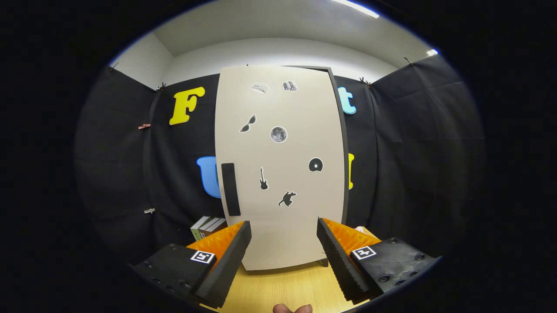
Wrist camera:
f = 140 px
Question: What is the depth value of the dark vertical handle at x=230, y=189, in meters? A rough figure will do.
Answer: Around 0.34 meters

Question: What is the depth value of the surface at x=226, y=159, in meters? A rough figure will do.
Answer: Around 0.34 meters

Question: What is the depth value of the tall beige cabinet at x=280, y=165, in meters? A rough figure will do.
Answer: Around 0.38 meters

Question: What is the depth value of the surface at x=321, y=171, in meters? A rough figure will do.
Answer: Around 0.40 meters

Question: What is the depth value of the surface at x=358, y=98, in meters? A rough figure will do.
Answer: Around 1.07 meters

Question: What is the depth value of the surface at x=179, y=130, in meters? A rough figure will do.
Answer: Around 0.81 meters

